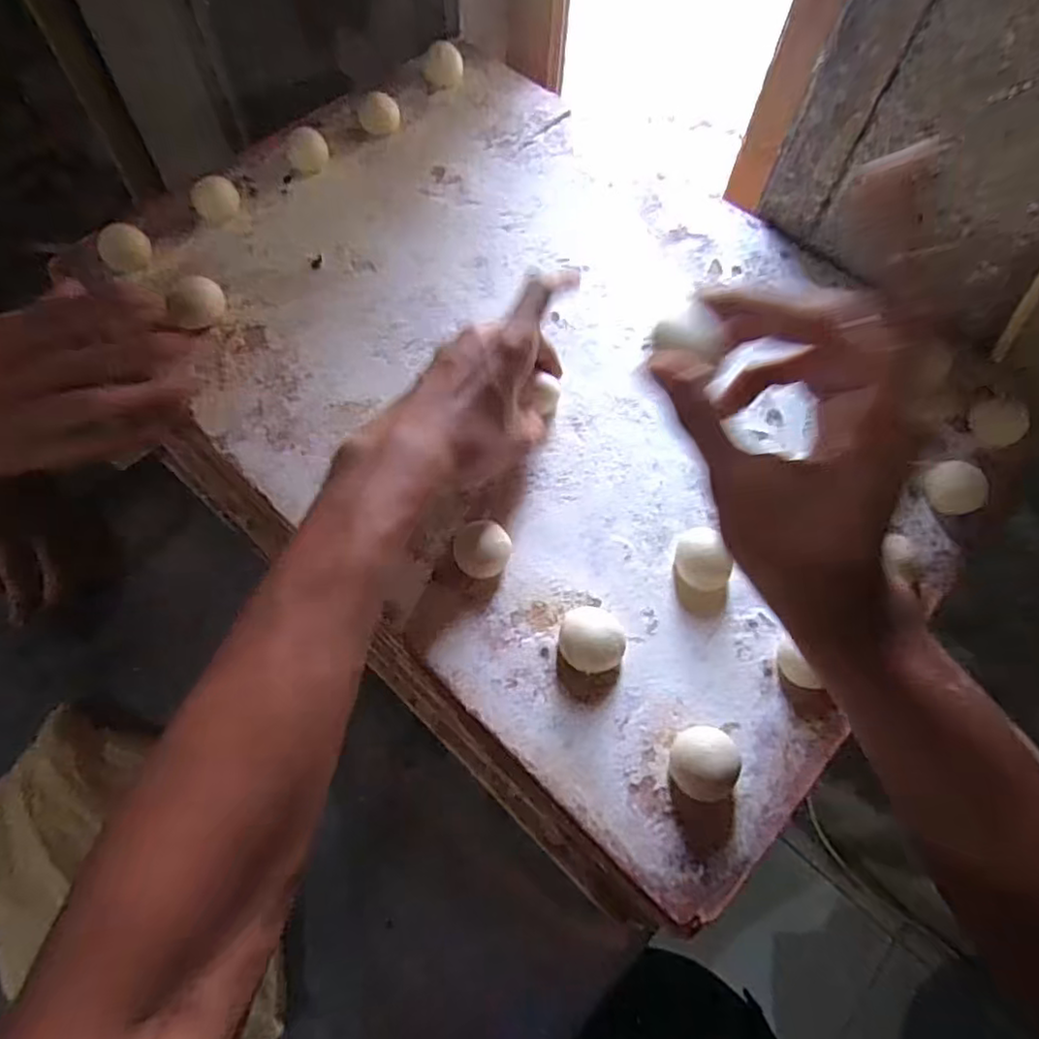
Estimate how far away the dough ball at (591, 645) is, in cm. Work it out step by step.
Edges: (591, 605), (591, 675)
Actual span ≈ 3.8 cm
Apparent span = 675 − 605 = 70 px
Focal length ≈ 640 px
Distance from the camera = focal length × actual span / apparent span = 640 × 3.8 / 70 = 34.7 cm
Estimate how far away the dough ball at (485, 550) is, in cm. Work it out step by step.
Edges: (451, 550), (512, 550)
Actual span ≈ 3.5 cm
Apparent span = 512 − 451 = 61 px
Distance from the camera = focal length × actual span / apparent span = 640 × 3.5 / 61 = 36.7 cm
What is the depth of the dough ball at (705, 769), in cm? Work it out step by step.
Edges: (704, 725), (704, 803)
Actual span ≈ 3.9 cm
Apparent span = 803 − 725 = 78 px
Distance from the camera = focal length × actual span / apparent span = 640 × 3.9 / 78 = 32.0 cm
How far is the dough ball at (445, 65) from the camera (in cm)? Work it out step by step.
Edges: (443, 40), (443, 90)
Actual span ≈ 4.3 cm
Apparent span = 90 − 40 = 50 px
Distance from the camera = focal length × actual span / apparent span = 640 × 4.3 / 50 = 55.0 cm
